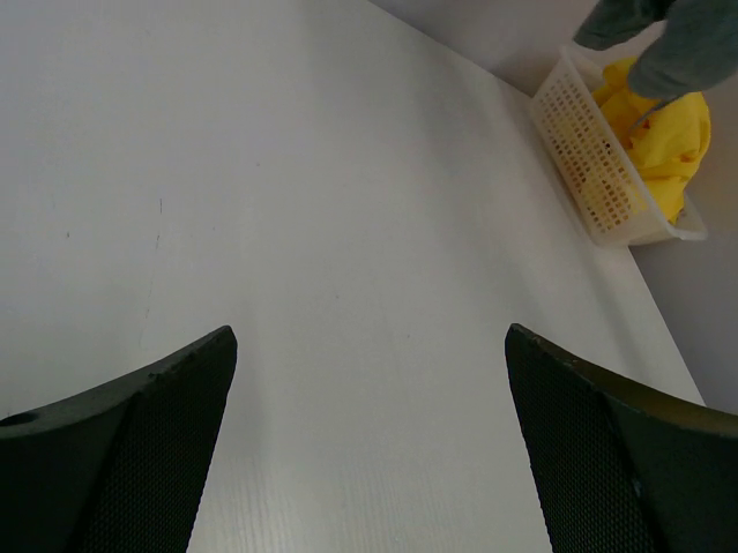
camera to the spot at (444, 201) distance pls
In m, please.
0.476 m
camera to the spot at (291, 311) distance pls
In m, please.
0.298 m
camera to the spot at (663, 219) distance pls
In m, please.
0.599 m
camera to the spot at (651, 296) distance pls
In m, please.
0.815 m
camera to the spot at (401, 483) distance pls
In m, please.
0.291 m
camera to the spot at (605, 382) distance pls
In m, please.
0.095 m
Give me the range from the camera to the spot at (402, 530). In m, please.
0.275 m
